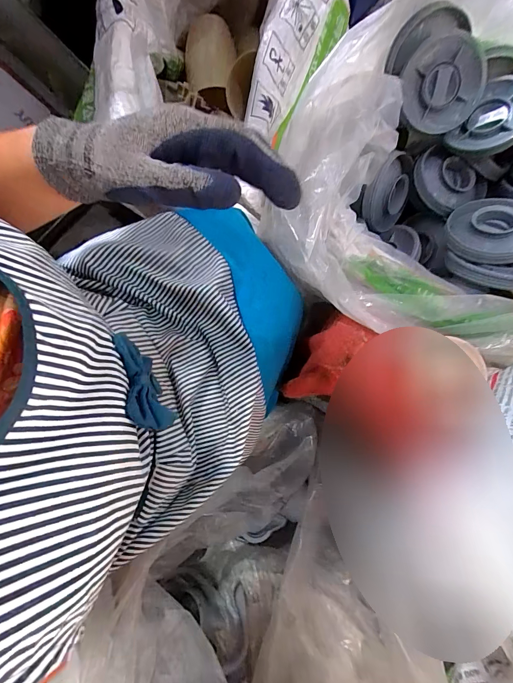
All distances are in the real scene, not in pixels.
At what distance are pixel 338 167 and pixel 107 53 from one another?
466 mm

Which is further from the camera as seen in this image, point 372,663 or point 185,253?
point 372,663

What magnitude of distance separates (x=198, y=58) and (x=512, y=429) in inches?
42.74

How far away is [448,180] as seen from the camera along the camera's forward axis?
646 millimetres

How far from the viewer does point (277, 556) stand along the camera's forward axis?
699 mm

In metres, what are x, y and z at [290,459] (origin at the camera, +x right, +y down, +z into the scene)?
(0.065, 0.230, 0.645)

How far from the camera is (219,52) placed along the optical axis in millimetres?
842

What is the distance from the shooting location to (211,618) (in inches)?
25.59

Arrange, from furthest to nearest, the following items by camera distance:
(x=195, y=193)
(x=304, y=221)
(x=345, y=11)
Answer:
(x=345, y=11)
(x=304, y=221)
(x=195, y=193)

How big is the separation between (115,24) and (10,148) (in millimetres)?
473

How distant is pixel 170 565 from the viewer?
580mm

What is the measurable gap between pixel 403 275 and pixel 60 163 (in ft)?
1.435

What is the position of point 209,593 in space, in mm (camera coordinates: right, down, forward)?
(-96, 512, 673)

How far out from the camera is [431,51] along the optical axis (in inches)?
21.30

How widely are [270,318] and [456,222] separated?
40.1cm

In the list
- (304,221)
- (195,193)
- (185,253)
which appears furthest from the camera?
(304,221)

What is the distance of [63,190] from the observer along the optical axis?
256 millimetres

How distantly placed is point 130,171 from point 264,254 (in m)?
0.313

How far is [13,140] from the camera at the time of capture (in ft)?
0.804

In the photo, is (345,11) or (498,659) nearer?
(498,659)

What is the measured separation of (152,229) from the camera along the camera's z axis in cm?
45.7

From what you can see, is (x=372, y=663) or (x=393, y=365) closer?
(x=393, y=365)

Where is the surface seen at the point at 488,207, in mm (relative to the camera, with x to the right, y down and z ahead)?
(396, -229, 576)
